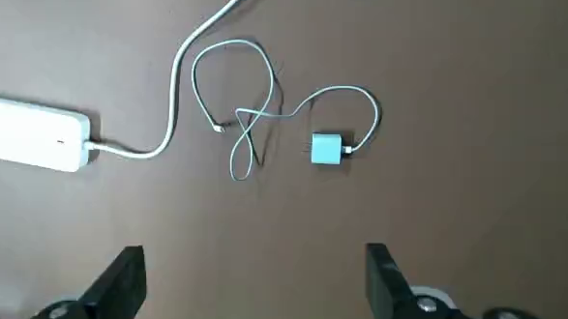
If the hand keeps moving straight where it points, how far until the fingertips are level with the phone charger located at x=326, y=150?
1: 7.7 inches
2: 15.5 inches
2
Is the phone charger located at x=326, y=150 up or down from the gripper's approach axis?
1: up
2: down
2
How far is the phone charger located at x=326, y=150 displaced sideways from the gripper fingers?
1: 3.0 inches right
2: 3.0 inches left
1
